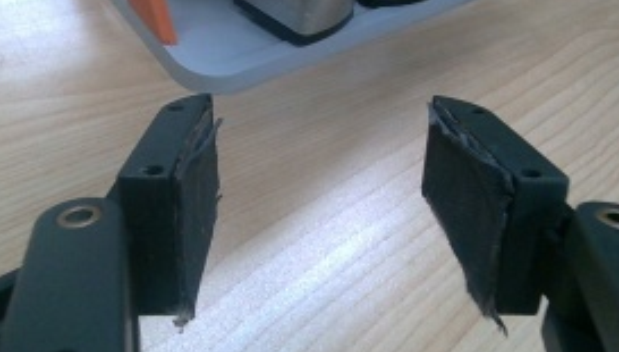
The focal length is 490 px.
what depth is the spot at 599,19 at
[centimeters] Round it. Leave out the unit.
36
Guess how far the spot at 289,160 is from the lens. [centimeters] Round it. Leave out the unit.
22
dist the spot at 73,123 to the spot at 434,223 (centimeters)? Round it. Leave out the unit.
16
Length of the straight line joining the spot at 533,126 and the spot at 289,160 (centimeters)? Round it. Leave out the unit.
14
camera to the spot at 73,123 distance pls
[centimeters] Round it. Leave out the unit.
20
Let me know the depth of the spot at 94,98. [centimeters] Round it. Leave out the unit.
21
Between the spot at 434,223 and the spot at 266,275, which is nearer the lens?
spot at 266,275
